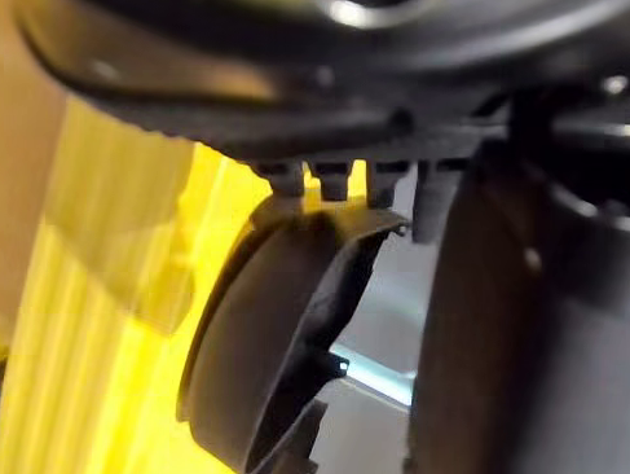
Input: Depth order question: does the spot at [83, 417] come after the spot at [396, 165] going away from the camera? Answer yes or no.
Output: Yes.
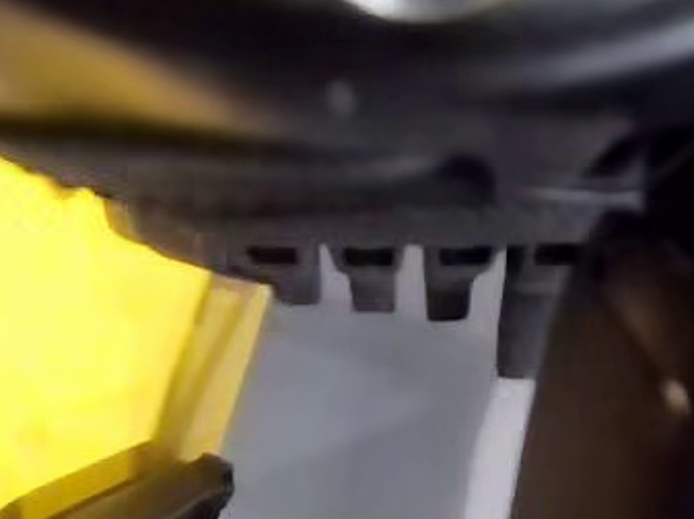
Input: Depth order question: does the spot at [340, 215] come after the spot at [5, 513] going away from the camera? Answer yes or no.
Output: No.
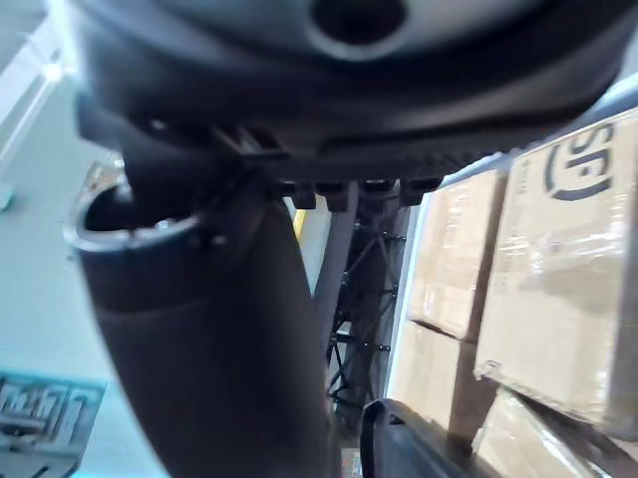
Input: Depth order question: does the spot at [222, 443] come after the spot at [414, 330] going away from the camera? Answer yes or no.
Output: No.
